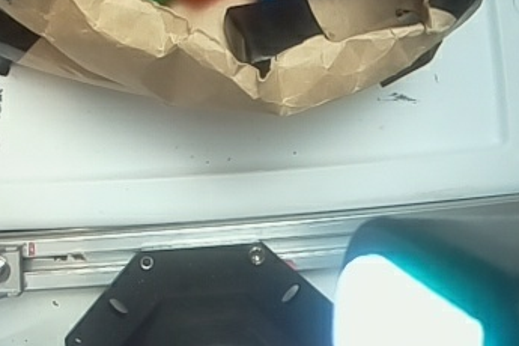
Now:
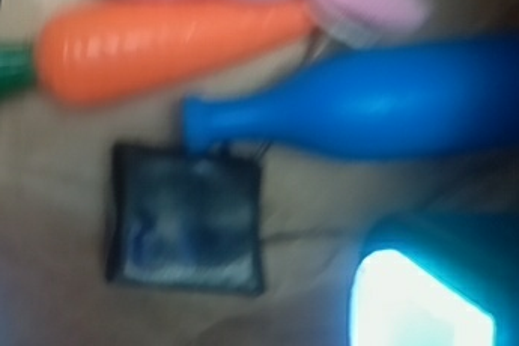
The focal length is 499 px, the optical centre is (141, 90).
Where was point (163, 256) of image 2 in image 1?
[274, 46]
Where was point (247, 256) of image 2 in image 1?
[317, 34]
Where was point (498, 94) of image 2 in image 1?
out of view
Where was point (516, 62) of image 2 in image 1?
out of view
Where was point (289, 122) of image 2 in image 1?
out of view
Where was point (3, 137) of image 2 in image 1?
hidden
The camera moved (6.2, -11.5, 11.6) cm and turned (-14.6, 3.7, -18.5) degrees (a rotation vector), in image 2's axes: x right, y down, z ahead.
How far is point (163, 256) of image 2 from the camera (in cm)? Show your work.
Match in image 1: (274, 46)
Lens distortion: small
Without the rotation = (274, 46) rotated by (14.6, -3.7, 18.5) degrees = (274, -42)
Disparity in y = -42 - 256 = -298 px
Pixels from centre = -42 - 90 = -132 px
Depth = (focal length · move down - pixels from centre · move ahead) / disparity = (499 · (-11.5) - (-132) · 11.6) / (-298) = (-5738.5 - (-1531.2)) / (-298) = -4207.3 / (-298) = 14.1 cm
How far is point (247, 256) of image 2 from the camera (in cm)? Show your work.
Match in image 1: (317, 34)
Lens distortion: small
Without the rotation = (317, 34) rotated by (14.6, -3.7, 18.5) degrees = (319, -39)
Disparity in y = -39 - 256 = -295 px
Pixels from centre = -39 - 90 = -129 px
Depth = (focal length · move down - pixels from centre · move ahead) / disparity = (499 · (-11.5) - (-129) · 11.6) / (-295) = (-5738.5 - (-1496.4)) / (-295) = -4242.1 / (-295) = 14.4 cm
